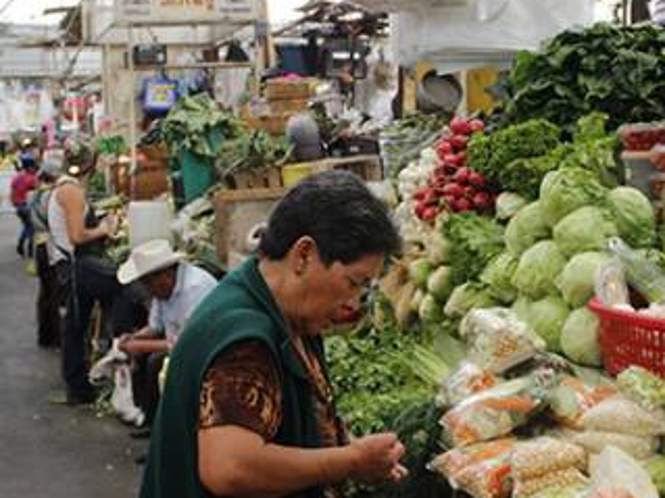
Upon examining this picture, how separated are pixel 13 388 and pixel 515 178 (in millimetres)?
5299

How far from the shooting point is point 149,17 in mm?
8377

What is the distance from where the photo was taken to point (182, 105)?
7.23m

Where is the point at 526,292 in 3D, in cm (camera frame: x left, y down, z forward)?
(-70, 16, 364)

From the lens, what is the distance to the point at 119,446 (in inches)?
253

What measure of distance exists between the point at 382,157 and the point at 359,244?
4030 mm

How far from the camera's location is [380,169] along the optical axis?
6.53 metres

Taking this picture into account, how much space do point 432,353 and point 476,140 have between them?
949mm

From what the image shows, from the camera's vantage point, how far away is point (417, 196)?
4.82 metres

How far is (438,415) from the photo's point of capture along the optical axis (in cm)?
340

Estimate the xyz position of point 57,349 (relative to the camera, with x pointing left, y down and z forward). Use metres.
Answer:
(2.56, 0.93, 9.58)

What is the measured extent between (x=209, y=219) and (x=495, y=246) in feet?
10.3

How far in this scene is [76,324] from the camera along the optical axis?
7548mm

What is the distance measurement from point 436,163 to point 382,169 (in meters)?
1.48

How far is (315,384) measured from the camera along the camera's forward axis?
2158mm

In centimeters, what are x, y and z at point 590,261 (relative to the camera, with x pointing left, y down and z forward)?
(-84, 4, 329)

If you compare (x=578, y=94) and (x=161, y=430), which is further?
(x=578, y=94)

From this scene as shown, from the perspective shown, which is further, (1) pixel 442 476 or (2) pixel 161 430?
(1) pixel 442 476

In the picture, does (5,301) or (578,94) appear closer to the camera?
(578,94)

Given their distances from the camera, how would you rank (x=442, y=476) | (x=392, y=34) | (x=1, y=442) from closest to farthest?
(x=442, y=476) < (x=392, y=34) < (x=1, y=442)

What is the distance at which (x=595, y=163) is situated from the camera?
3833 mm

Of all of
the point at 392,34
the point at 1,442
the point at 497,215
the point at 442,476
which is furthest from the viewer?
the point at 1,442

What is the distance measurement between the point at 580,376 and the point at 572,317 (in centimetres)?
19
